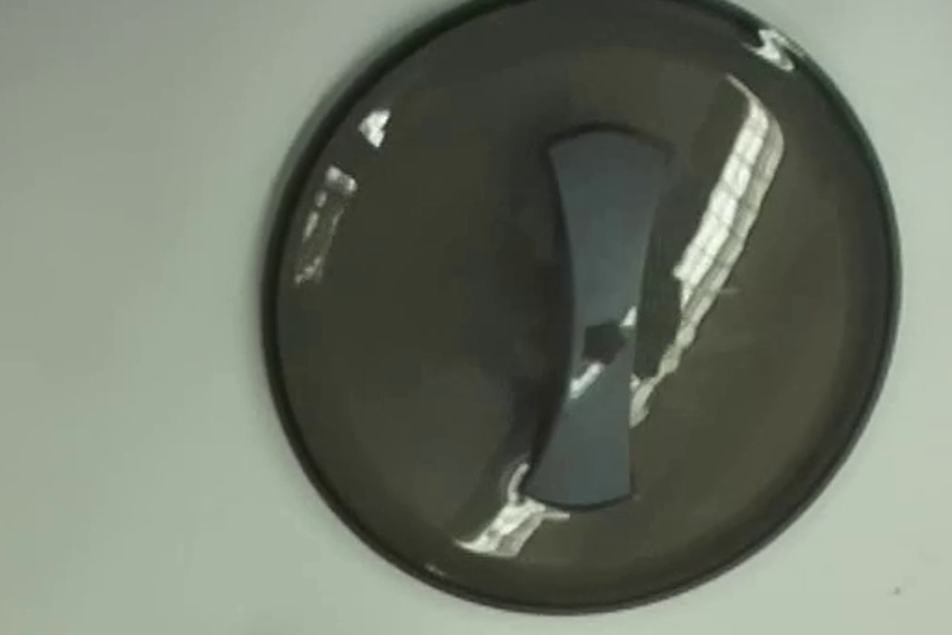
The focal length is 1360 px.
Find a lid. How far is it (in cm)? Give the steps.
Pixel: (585, 255)
Endpoints: (266, 294), (895, 294)
Apparent span = 895 − 266 = 629 px
True span ≈ 11.3 cm
Depth = focal length × true span ÷ apparent span = 1360 × 11.3 ÷ 629 = 24.4 cm
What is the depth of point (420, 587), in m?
0.259
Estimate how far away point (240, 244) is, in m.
0.232
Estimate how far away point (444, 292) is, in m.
0.237
